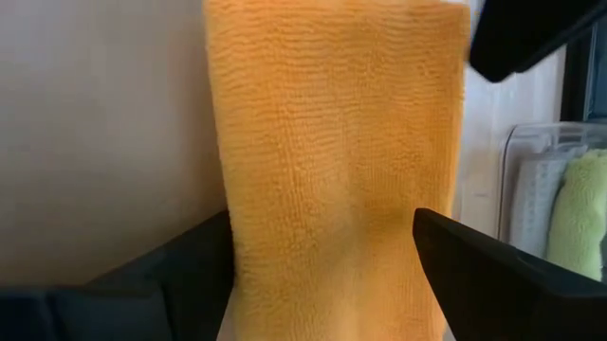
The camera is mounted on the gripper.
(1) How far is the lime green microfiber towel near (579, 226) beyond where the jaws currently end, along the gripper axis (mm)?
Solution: 93
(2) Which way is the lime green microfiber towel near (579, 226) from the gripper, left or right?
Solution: right
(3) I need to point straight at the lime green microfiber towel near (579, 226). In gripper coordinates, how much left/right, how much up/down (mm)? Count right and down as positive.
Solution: (182, 57)
